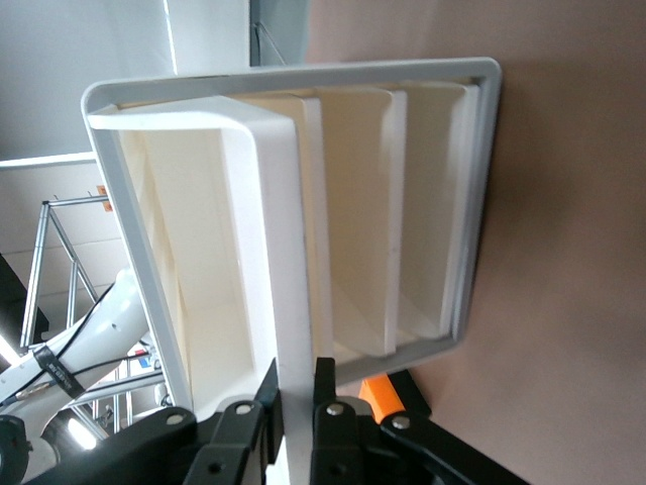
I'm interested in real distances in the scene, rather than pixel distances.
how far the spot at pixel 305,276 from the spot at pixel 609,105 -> 23.3cm
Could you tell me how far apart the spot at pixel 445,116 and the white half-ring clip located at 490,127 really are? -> not in the image
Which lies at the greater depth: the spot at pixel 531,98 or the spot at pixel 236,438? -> the spot at pixel 531,98
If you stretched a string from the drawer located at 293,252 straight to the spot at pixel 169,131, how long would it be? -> 20.9cm
